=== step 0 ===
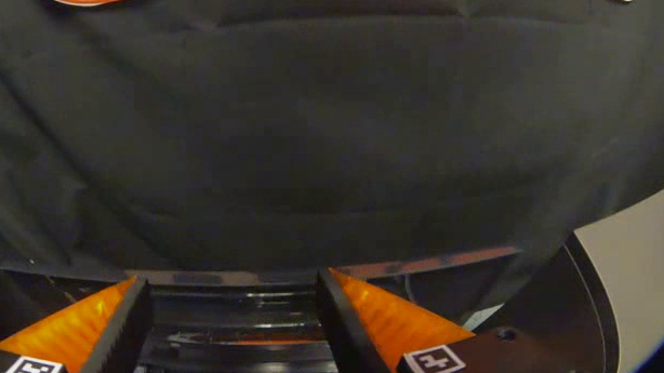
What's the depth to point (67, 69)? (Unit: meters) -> 0.38 meters.
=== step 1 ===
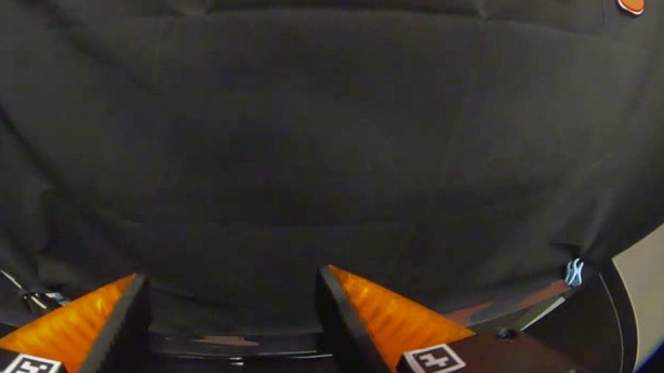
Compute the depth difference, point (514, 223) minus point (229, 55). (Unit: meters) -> 0.33 meters.
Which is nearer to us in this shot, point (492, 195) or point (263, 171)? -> Point (263, 171).
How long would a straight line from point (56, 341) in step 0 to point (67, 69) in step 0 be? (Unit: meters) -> 0.49 meters.
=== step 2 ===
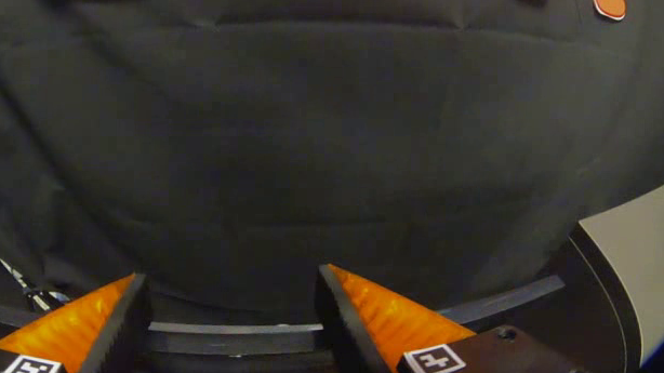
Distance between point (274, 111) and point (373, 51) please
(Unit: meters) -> 0.16 meters.
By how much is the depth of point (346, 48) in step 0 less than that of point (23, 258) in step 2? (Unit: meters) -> 0.08 meters.
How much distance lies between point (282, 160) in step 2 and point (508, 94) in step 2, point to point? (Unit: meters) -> 0.38 meters.
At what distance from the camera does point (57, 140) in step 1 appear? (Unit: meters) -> 0.39 meters.
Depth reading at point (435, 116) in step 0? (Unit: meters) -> 0.50 meters.
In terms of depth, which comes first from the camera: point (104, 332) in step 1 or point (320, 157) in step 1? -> Point (104, 332) in step 1.
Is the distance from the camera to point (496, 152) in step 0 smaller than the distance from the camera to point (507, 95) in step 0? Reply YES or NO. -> NO.
